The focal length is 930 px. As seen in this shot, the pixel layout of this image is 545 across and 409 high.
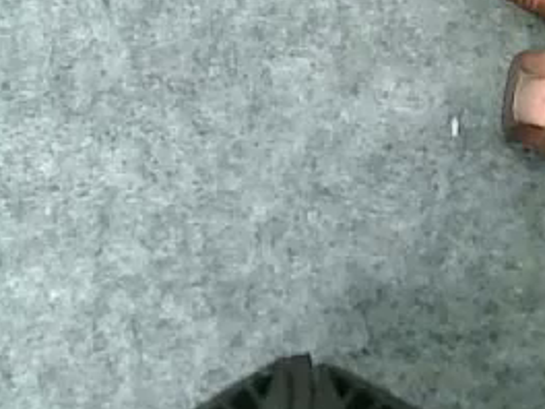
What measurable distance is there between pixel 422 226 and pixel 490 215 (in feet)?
0.041

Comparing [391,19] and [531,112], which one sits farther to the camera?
[391,19]

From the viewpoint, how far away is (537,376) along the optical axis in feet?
0.505

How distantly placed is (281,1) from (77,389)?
8.2 centimetres

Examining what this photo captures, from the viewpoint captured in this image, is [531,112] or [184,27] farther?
[184,27]

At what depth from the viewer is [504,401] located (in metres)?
0.153

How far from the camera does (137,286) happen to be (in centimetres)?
16.9

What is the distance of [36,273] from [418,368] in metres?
0.071

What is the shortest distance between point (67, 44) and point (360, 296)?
0.076m

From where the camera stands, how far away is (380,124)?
0.172m

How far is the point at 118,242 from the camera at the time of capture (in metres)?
0.173

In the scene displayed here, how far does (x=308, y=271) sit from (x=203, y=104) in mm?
39

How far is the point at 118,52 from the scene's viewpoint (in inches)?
7.27

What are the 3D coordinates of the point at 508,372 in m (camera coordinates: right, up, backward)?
(0.040, -0.029, -0.155)

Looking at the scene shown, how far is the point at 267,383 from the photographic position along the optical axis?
0.412ft

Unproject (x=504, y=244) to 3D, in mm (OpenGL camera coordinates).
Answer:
(41, -7, -162)

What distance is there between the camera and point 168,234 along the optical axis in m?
0.172

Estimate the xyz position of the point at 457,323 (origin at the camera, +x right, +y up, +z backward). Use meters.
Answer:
(0.032, -0.021, -0.159)

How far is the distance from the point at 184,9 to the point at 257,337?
0.219 feet

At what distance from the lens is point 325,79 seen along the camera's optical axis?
176 mm

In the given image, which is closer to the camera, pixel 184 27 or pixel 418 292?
pixel 418 292
